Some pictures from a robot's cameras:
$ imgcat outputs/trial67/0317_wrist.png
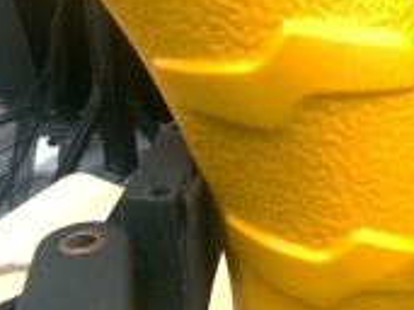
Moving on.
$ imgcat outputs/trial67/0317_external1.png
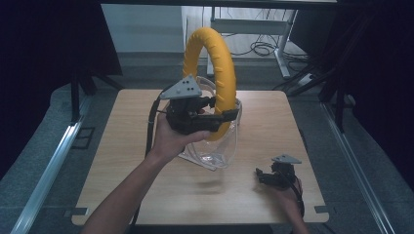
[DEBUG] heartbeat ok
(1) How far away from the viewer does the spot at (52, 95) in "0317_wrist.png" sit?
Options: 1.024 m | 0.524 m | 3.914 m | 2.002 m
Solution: 2.002 m
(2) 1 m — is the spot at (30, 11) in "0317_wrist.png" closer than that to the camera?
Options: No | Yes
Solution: No
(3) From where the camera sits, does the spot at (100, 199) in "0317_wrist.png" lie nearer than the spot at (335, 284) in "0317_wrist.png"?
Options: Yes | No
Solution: No
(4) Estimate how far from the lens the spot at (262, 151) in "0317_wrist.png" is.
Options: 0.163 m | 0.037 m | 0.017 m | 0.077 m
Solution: 0.077 m
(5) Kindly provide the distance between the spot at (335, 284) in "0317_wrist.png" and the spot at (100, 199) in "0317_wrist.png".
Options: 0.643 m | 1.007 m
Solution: 0.643 m
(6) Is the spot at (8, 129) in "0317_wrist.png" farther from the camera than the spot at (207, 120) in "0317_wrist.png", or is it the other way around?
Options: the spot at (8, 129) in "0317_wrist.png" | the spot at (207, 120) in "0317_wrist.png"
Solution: the spot at (8, 129) in "0317_wrist.png"
